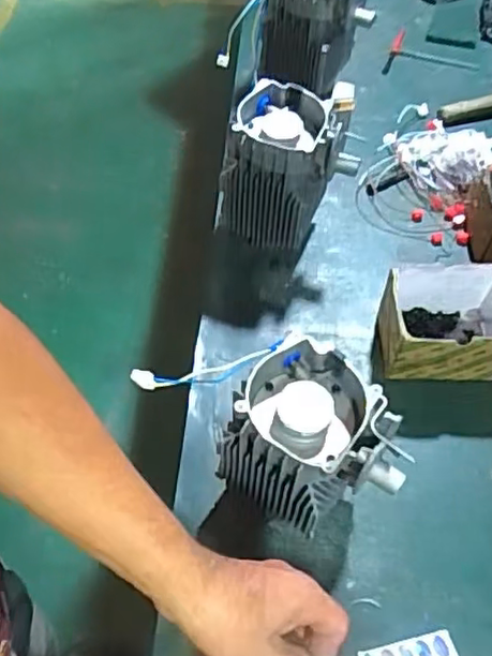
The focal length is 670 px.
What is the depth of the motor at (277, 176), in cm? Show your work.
Opposite edges: (284, 82), (284, 253)
Physical size ≈ 22.8 cm
Size in the image = 253 - 82 = 171 px
Depth = focal length · physical size / size in the image = 670 · 22.8 / 171 = 89.3 cm
